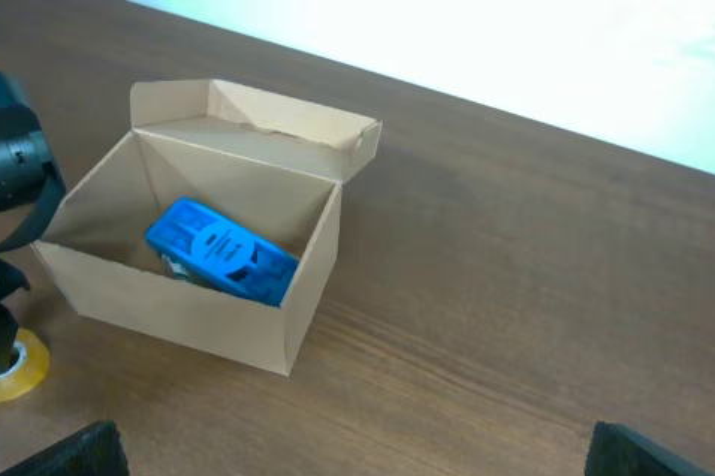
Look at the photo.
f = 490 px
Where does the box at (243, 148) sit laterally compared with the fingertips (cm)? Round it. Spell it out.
eleven centimetres left

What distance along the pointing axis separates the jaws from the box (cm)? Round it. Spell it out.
thirty-six centimetres

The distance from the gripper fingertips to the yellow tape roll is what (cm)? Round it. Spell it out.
thirty-eight centimetres

